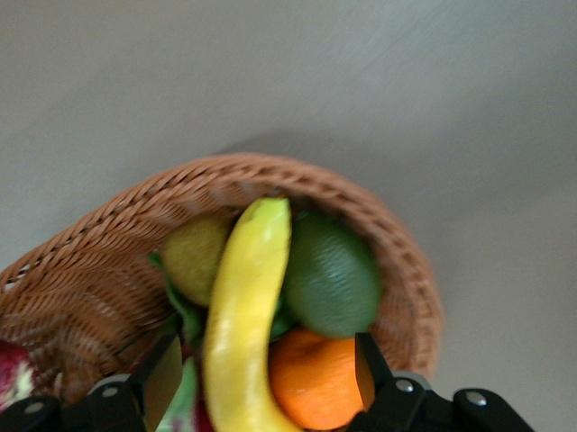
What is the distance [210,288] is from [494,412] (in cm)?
16.4

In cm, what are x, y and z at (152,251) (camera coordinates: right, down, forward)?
(-10.5, 2.6, 26.4)

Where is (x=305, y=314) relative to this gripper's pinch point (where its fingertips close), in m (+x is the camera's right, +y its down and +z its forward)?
(0.020, 0.000, 0.052)

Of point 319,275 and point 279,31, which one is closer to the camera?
point 319,275

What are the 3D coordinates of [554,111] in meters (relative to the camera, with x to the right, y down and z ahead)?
(0.194, -0.079, 0.255)

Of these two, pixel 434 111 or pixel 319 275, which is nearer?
pixel 319 275

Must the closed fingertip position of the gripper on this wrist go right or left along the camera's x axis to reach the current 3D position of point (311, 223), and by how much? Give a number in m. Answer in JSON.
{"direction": "right", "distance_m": 0.024}

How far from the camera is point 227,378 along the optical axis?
19.6 cm

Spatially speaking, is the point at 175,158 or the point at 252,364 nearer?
the point at 252,364

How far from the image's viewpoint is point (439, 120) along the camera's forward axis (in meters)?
0.257

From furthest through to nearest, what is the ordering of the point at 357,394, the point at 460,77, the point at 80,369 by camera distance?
1. the point at 80,369
2. the point at 460,77
3. the point at 357,394

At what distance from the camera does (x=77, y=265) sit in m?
0.237

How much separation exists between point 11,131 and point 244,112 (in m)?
0.178

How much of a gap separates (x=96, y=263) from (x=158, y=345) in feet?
0.457

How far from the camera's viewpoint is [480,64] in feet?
0.813

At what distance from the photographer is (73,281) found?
0.831ft

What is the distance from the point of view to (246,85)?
252 mm

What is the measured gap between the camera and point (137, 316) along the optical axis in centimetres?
28.4

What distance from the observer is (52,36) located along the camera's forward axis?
0.246 m

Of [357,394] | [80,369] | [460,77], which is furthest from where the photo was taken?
[80,369]

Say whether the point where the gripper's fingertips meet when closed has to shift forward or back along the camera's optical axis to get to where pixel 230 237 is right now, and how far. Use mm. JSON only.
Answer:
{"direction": "forward", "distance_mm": 40}

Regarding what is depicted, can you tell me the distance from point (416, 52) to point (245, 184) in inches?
6.20

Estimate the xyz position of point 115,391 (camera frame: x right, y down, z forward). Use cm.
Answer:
(-5.4, 5.4, 10.7)

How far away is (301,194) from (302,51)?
0.111m

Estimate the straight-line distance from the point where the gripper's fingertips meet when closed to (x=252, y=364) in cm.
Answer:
4.5

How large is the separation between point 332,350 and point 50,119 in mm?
264

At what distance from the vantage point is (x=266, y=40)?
0.806ft
